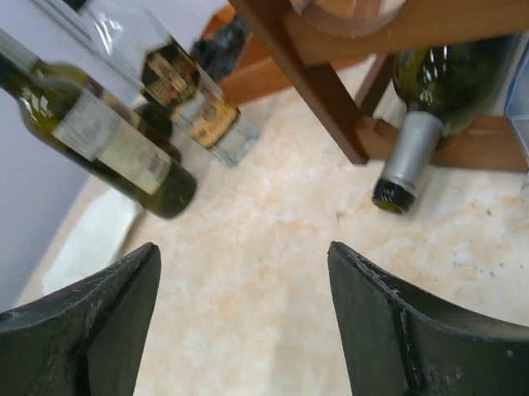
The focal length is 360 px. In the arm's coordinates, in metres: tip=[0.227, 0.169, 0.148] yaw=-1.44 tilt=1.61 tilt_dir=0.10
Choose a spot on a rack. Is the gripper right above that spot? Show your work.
Rack: at (313, 36)
Where the gripper would land: (377, 350)
Gap right in the image ≈ 0.053 m (measured in the arm's xy plane; from this camera angle, the point appears left of the landing spot)
Gap up in the image ≈ 0.135 m
Image right, in the arm's axes = (cos(yaw), sin(yaw)) = (cos(-1.44), sin(-1.44)) = (0.130, -0.991)
Image up, in the arm's axes = (-sin(yaw), cos(yaw)) = (0.991, 0.130)
Move = gap right · image right + gap up · image up = 0.053 · (0.130, -0.991) + 0.135 · (0.991, 0.130) = (0.141, -0.035) m
Goal = tip + move = (0.227, 0.169) + (0.141, -0.035) = (0.368, 0.134) m
Distance to move = √(0.141² + (-0.035)²) = 0.145 m
Lined up (within 0.02 m)? 0.145 ≥ 0.02, so no
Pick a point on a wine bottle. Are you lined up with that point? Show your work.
Wine bottle: at (131, 39)
Where the gripper would land: (377, 350)
Gap right in the image ≈ -0.100 m
Gap up in the image ≈ 0.255 m
Image right, in the arm's axes = (cos(yaw), sin(yaw)) = (cos(-1.44), sin(-1.44)) = (0.130, -0.991)
Image up, in the arm's axes = (-sin(yaw), cos(yaw)) = (0.991, 0.130)
Move = gap right · image right + gap up · image up = -0.100 · (0.130, -0.991) + 0.255 · (0.991, 0.130) = (0.240, 0.132) m
Goal = tip + move = (0.227, 0.169) + (0.240, 0.132) = (0.467, 0.301) m
Distance to move = √(0.240² + 0.132²) = 0.274 m
Lined up (within 0.02 m)? 0.274 ≥ 0.02, so no
